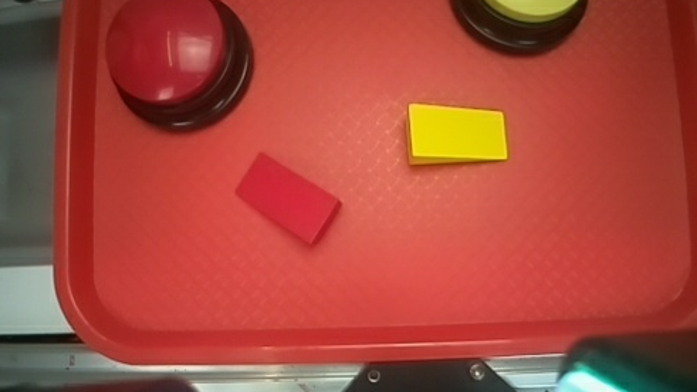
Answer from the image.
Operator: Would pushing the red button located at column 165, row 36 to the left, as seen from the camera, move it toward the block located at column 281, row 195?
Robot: No.
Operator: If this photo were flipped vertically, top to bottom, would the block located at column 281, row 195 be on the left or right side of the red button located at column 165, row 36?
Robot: Right.
